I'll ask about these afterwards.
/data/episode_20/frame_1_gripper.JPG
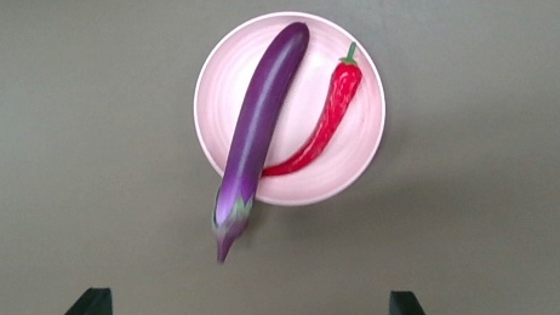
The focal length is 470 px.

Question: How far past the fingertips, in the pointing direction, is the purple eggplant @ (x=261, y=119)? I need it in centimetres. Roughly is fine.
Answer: approx. 30cm

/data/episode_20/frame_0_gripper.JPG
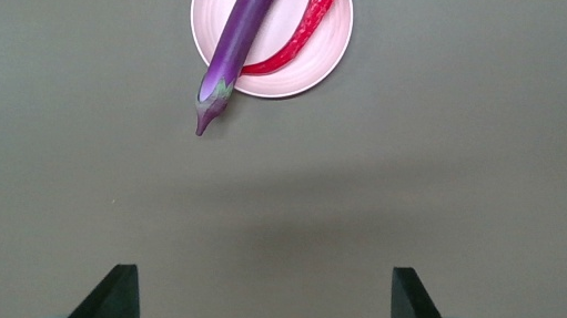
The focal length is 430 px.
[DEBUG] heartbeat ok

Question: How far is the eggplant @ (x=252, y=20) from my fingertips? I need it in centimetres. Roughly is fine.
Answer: approx. 38cm

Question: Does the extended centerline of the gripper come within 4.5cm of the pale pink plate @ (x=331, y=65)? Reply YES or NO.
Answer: NO

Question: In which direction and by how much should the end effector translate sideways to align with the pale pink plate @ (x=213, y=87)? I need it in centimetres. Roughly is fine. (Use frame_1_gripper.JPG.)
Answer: 6cm to the left

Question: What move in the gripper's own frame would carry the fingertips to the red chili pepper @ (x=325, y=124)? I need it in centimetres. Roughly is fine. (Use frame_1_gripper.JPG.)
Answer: 5cm to the right / 3cm up / 32cm forward

